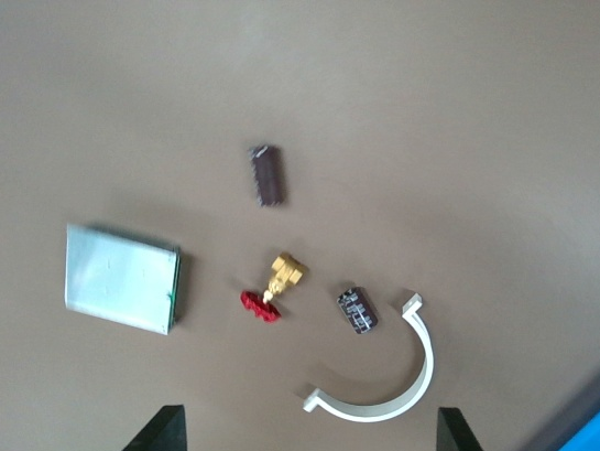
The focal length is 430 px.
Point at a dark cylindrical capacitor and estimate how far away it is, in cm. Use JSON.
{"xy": [355, 305], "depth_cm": 47.7}
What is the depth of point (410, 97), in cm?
43.3
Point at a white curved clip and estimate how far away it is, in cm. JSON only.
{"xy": [386, 410], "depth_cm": 52.1}
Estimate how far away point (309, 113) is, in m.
0.45
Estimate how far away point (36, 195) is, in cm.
50.7
